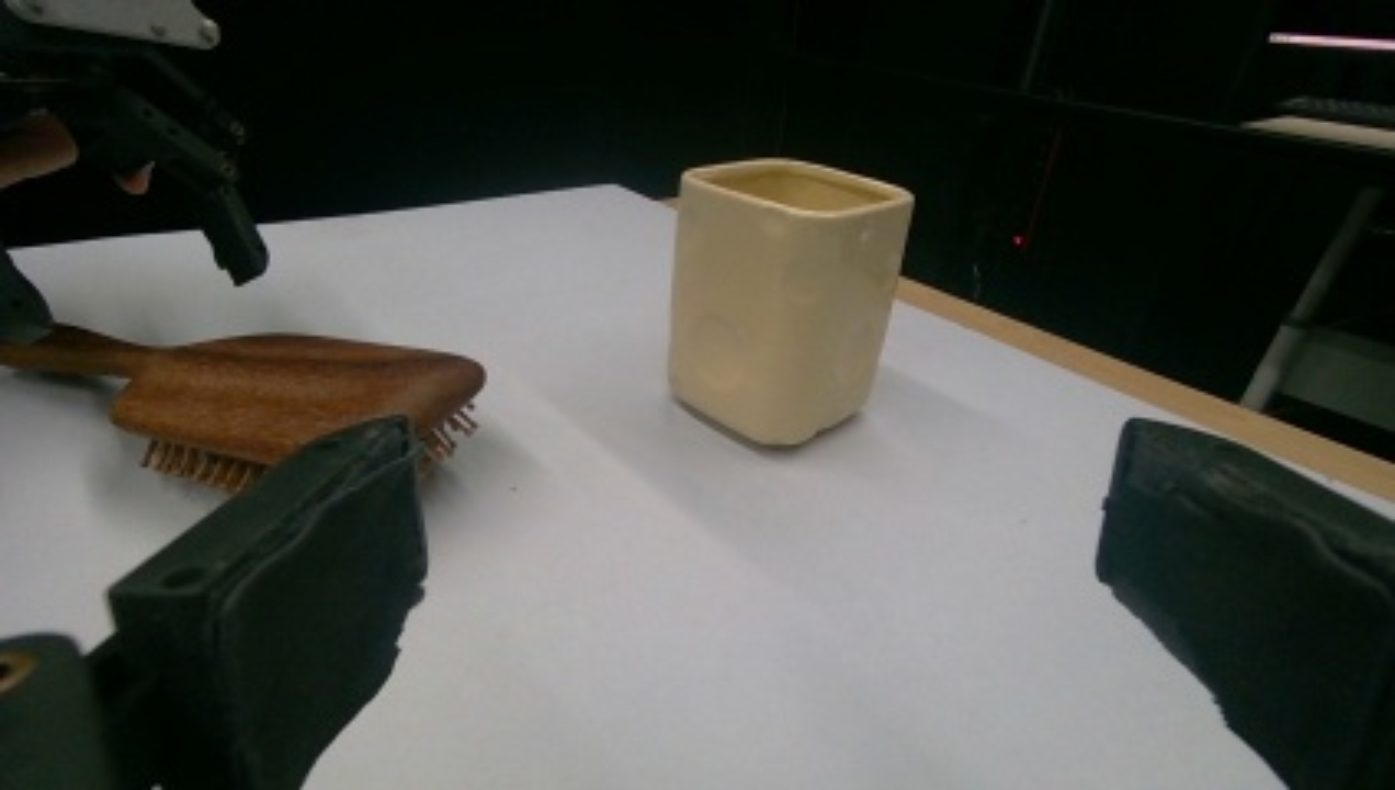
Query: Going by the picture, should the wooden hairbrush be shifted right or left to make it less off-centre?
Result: Right
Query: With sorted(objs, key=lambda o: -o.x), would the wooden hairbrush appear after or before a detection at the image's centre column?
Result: After
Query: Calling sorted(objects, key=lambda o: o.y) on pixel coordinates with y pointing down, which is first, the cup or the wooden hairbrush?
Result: The cup
